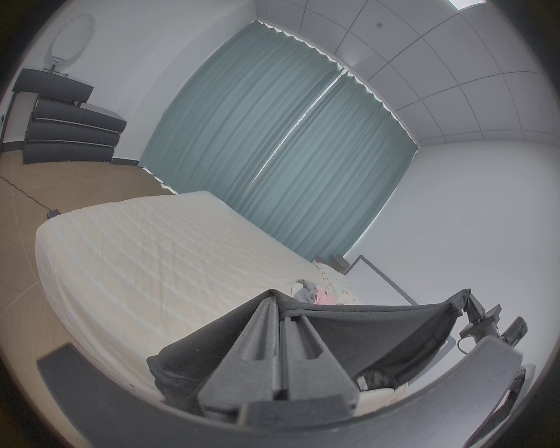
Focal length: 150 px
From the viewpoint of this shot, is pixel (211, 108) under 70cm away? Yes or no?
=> No.
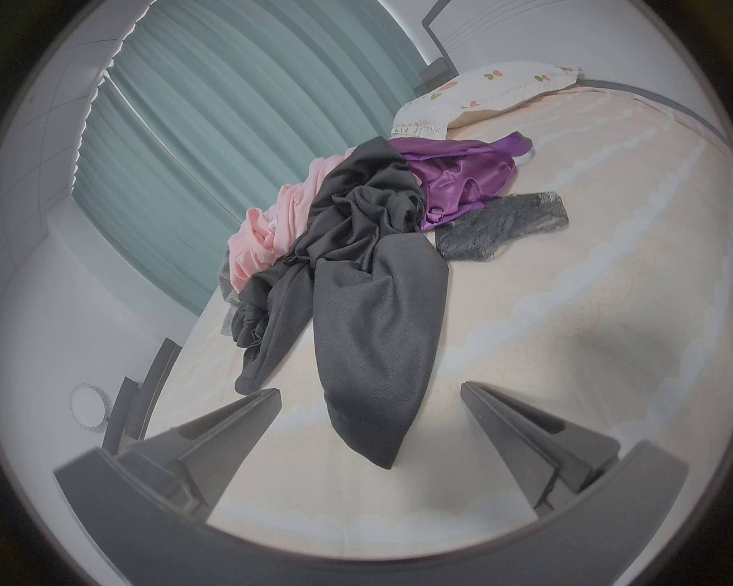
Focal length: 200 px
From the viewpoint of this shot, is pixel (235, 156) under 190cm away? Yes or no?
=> Yes.
